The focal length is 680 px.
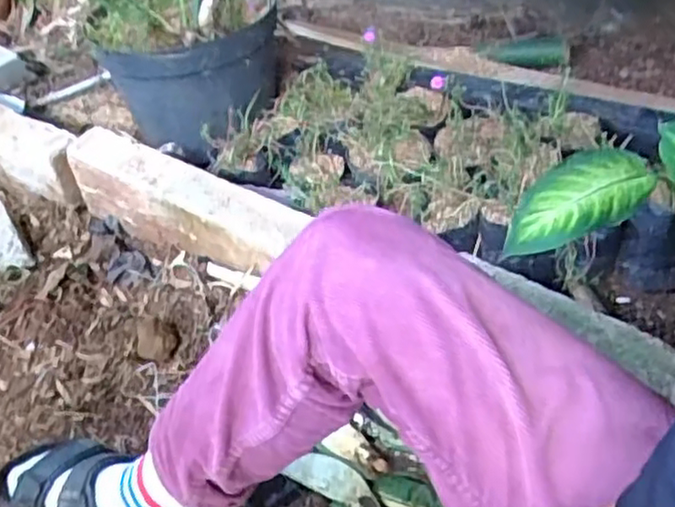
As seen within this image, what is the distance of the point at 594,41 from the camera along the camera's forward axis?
148.6 centimetres

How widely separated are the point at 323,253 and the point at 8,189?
1067 millimetres

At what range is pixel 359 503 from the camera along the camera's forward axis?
2.451 feet

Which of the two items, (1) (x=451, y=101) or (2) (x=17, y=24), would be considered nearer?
(1) (x=451, y=101)

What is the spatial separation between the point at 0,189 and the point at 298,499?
2.917ft

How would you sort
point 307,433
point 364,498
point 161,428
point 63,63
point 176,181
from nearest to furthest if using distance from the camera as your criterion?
point 307,433 < point 161,428 < point 364,498 < point 176,181 < point 63,63

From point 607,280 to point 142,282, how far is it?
0.712m

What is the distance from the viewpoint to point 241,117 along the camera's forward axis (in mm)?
1238

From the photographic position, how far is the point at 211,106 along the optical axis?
126.3 centimetres

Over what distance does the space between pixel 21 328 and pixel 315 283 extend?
769 mm

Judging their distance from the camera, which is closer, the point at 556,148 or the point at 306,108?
the point at 556,148

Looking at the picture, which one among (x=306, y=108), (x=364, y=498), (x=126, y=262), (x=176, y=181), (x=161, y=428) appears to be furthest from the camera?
(x=306, y=108)

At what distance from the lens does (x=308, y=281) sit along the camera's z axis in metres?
0.419

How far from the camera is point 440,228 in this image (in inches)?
40.18

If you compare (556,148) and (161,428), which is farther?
(556,148)

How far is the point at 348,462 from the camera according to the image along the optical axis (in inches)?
30.12

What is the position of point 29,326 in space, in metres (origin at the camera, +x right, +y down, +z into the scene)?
(-0.466, 0.110, 1.025)

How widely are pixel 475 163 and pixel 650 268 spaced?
321 mm

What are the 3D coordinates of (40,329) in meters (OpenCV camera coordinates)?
(-0.449, 0.115, 1.025)

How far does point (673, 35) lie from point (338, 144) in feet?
2.279

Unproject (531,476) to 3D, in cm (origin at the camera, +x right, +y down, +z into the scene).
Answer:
(11.2, 12.7, 39.7)

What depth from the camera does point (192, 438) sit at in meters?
0.579

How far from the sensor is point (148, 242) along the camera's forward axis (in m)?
1.113
